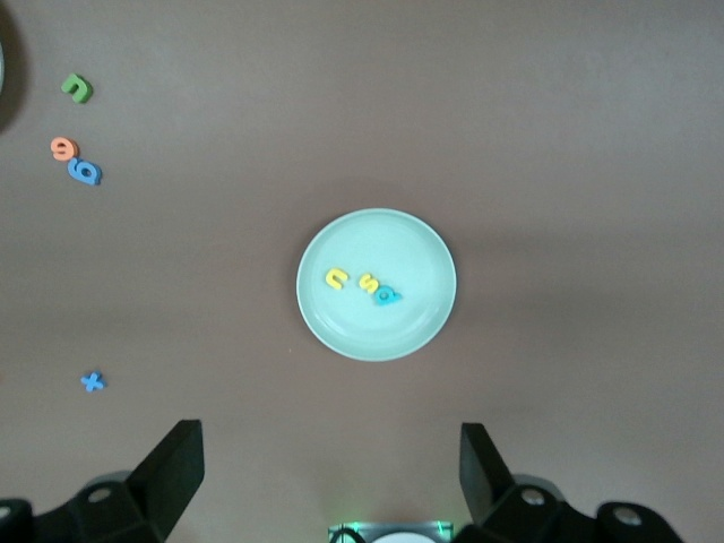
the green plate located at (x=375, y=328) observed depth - 581mm
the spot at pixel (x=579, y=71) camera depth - 503mm
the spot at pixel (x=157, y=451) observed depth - 126mm
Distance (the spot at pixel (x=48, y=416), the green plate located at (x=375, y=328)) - 478mm
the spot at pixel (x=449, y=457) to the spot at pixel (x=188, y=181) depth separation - 123mm
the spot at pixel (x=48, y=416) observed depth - 610mm
